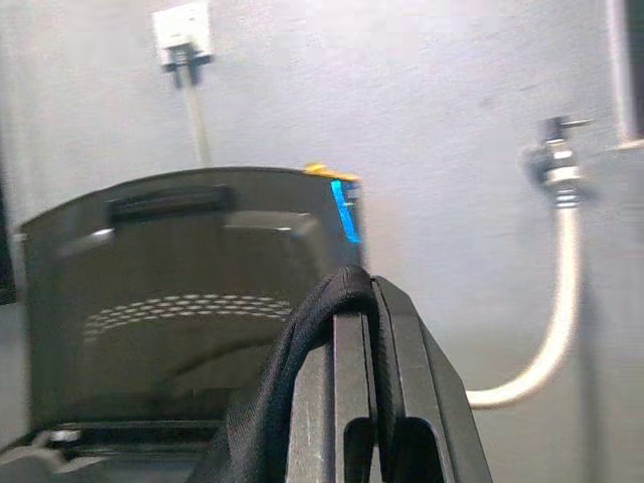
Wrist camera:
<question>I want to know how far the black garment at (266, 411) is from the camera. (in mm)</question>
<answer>That's 76 mm.</answer>
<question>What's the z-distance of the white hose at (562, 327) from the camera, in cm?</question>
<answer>Roughly 43 cm from the viewpoint.</answer>
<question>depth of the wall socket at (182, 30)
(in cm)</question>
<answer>Roughly 63 cm from the viewpoint.</answer>
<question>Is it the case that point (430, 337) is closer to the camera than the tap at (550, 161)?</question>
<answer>Yes.</answer>
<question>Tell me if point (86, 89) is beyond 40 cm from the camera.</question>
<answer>Yes.</answer>
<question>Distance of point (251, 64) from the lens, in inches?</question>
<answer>About 24 in from the camera.</answer>
